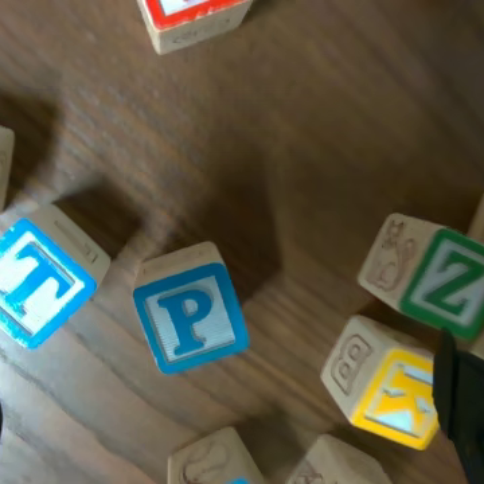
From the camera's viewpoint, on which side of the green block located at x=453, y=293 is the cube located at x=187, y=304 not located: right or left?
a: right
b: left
a
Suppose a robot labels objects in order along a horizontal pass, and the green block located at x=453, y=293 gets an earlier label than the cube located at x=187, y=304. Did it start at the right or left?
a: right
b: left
a
